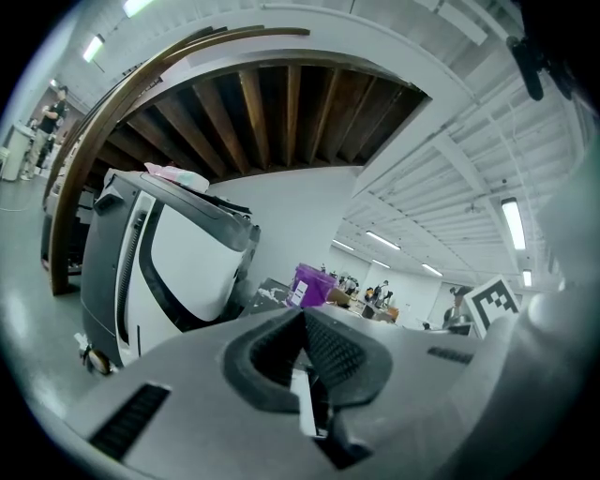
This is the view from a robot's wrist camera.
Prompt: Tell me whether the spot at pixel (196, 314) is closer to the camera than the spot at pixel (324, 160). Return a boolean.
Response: True

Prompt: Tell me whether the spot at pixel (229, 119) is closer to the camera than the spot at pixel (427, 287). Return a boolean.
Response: True

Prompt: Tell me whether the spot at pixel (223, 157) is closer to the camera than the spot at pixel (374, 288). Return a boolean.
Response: True

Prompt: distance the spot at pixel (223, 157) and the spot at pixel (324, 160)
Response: 1.21m

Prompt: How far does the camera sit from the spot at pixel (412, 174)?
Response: 1.56m

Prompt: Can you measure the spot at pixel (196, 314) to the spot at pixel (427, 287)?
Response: 6.50m

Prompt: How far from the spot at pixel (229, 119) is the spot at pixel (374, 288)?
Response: 5.87m

